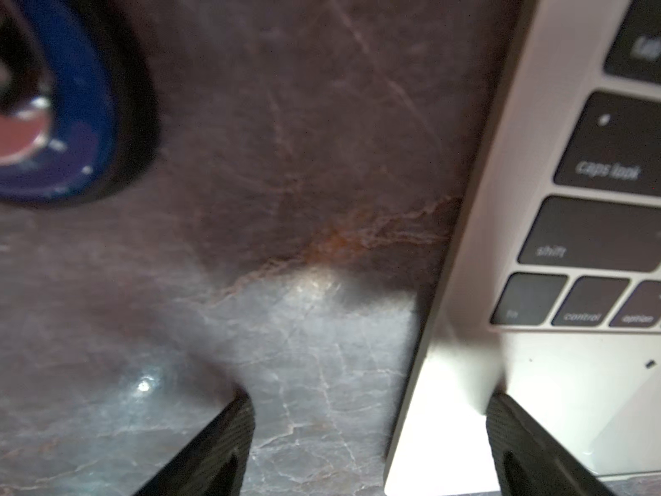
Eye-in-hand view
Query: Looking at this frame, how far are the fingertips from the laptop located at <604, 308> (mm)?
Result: Estimated at 76 mm.
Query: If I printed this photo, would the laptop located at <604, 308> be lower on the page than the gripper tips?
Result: No.
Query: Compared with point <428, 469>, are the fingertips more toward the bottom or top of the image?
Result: The fingertips are nearer the top of the image than point <428, 469>.
